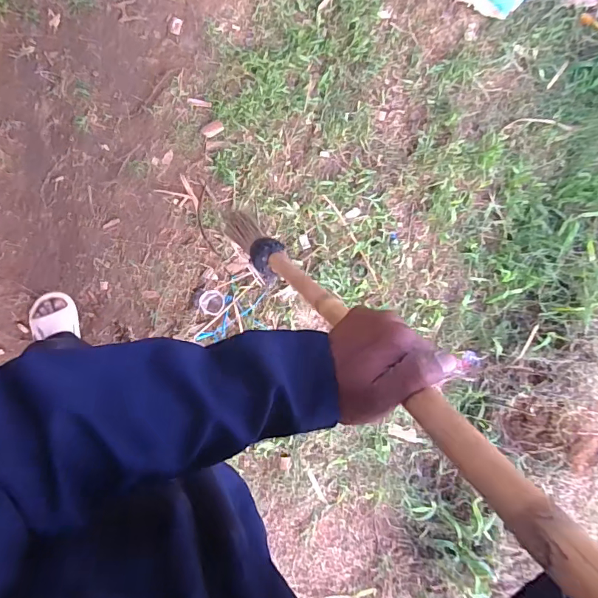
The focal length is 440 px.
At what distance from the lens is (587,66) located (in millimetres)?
1475

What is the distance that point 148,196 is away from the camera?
1182 millimetres

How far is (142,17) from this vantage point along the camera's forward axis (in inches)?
44.46

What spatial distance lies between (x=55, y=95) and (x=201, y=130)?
1.272 feet

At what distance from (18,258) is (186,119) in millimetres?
591

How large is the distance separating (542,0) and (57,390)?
1804mm

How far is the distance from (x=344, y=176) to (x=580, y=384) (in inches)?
35.27

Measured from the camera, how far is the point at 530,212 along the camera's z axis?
4.797 ft

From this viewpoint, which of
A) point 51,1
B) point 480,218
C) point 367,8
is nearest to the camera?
point 51,1

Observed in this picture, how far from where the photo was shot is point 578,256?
1401 millimetres

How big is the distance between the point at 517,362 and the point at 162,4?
143.9 cm

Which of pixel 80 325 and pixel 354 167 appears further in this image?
pixel 354 167

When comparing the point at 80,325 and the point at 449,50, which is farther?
the point at 449,50

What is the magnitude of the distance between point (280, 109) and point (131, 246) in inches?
22.83

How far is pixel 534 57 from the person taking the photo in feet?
4.808

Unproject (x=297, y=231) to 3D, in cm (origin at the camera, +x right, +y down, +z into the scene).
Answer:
(-1.3, -20.2, 130.6)

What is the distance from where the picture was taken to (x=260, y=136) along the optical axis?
125.1 cm

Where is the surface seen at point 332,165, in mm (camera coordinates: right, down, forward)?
(92, -401, 1320)

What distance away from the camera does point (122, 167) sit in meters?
1.156

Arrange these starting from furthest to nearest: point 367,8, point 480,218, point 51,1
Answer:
point 480,218 → point 367,8 → point 51,1

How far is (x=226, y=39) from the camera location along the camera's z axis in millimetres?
1198

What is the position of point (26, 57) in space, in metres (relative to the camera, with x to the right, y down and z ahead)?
(-0.699, -0.620, 1.041)
